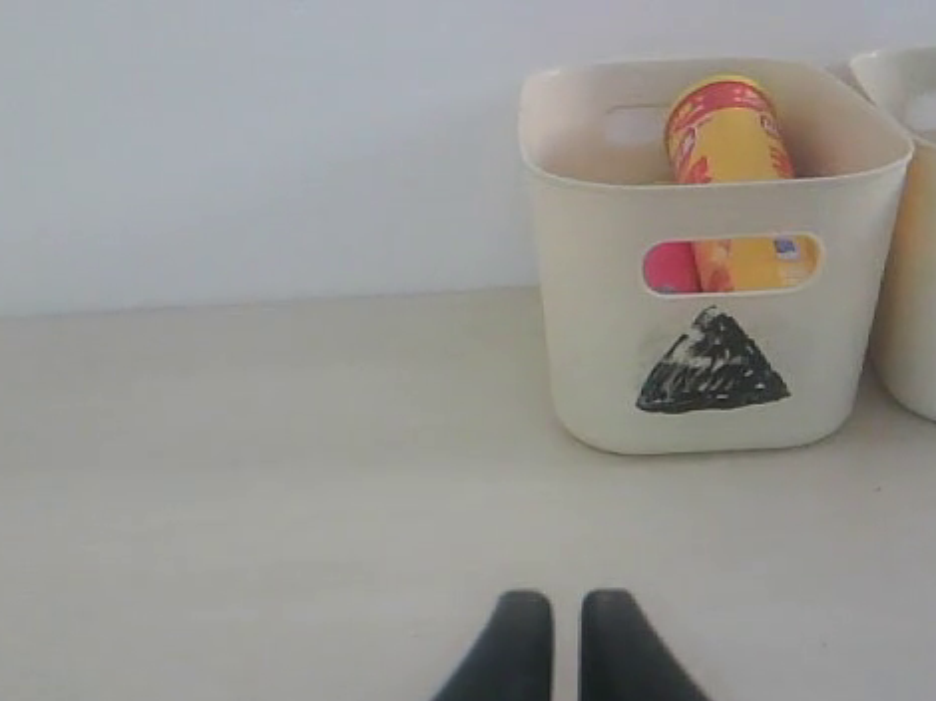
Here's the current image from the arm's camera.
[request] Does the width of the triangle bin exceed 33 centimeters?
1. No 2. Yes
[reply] 1. No
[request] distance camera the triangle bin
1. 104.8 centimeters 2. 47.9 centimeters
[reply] 2. 47.9 centimeters
